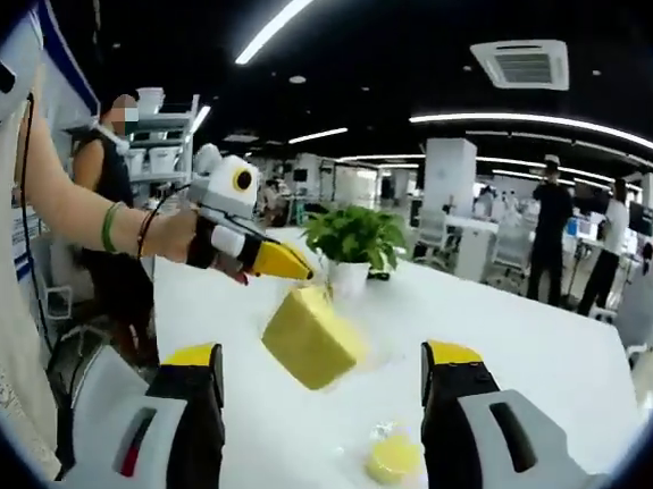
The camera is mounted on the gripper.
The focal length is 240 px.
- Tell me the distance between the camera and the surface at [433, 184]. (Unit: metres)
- About 5.2 m.
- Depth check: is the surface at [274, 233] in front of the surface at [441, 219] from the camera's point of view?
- Yes.
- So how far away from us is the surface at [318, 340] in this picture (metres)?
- About 0.2 m.
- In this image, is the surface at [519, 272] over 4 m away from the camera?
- No.
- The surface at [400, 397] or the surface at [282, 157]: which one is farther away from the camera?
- The surface at [282, 157].
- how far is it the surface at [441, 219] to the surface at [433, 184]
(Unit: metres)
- About 2.4 m.
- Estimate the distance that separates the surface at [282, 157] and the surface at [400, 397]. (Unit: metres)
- About 6.3 m.
